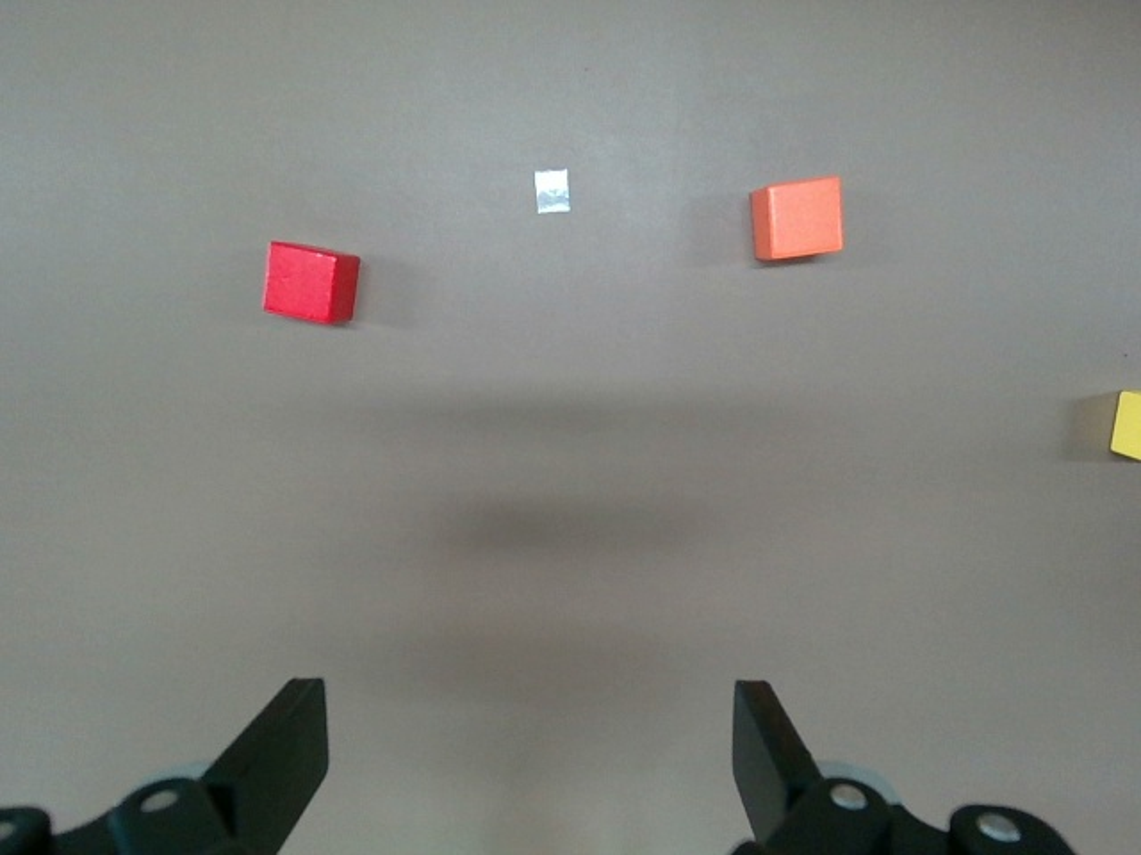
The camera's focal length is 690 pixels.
Which direction, left or right, would the orange cube at (797, 221) need to go to end up on the other side of the red cube at (312, 282) as seen by the camera? Return JSON. Answer: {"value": "left"}
In which direction, left or right, would the red cube at (312, 282) travel across the frame if it were brought toward the middle? Return JSON. Answer: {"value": "right"}
